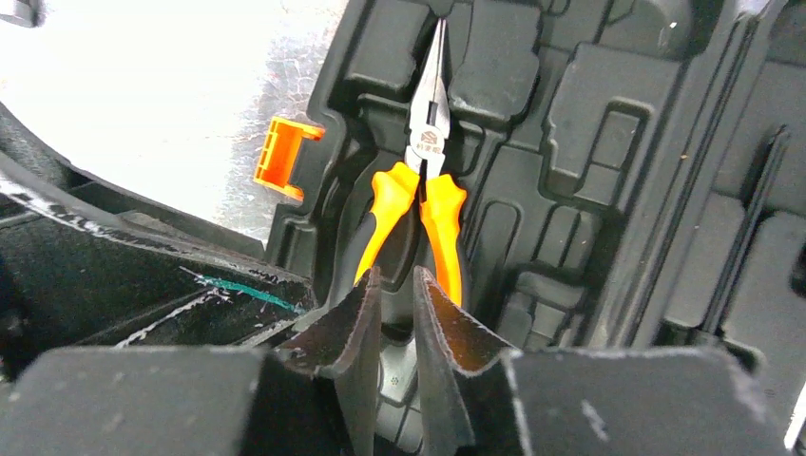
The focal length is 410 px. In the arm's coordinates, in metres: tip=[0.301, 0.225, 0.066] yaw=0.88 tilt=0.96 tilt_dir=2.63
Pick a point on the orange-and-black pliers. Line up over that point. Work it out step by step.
Orange-and-black pliers: at (395, 182)
Going straight down, the gripper lands at: (417, 271)
Gap right in the image ≈ -0.006 m
Gap up in the image ≈ 0.038 m
Image right, in the arm's axes = (cos(yaw), sin(yaw)) = (cos(0.88), sin(0.88)) = (0.637, 0.771)
Image up, in the arm's axes = (-sin(yaw), cos(yaw)) = (-0.771, 0.637)
Move = gap right × image right + gap up × image up = -0.006 × (0.637, 0.771) + 0.038 × (-0.771, 0.637) = (-0.033, 0.020) m
New position = tip + move = (0.301, 0.225) + (-0.033, 0.020) = (0.268, 0.245) m
Distance to move = √((-0.033)² + 0.020²) = 0.039 m
Already lined up (within 0.02 m)? 0.039 ≥ 0.02, so no
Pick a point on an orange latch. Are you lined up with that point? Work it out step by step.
Orange latch: at (286, 132)
Going straight down, the gripper lands at: (417, 271)
Gap right in the image ≈ -0.064 m
Gap up in the image ≈ 0.066 m
Image right, in the arm's axes = (cos(yaw), sin(yaw)) = (cos(0.88), sin(0.88)) = (0.637, 0.771)
Image up, in the arm's axes = (-sin(yaw), cos(yaw)) = (-0.771, 0.637)
Move = gap right × image right + gap up × image up = -0.064 × (0.637, 0.771) + 0.066 × (-0.771, 0.637) = (-0.092, -0.007) m
New position = tip + move = (0.301, 0.225) + (-0.092, -0.007) = (0.209, 0.218) m
Distance to move = √((-0.092)² + (-0.007)²) = 0.092 m
Lined up (within 0.02 m)? 0.092 ≥ 0.02, so no
